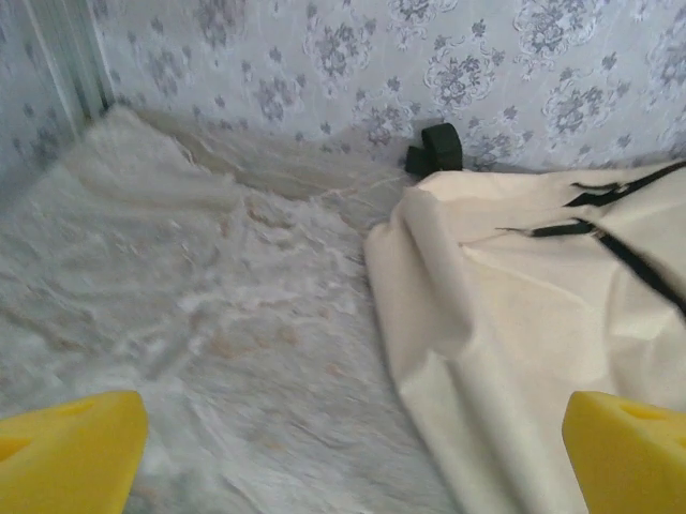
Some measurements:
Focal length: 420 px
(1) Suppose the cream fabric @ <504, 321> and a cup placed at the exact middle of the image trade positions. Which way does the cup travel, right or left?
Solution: right
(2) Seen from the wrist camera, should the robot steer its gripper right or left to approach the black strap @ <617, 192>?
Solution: right
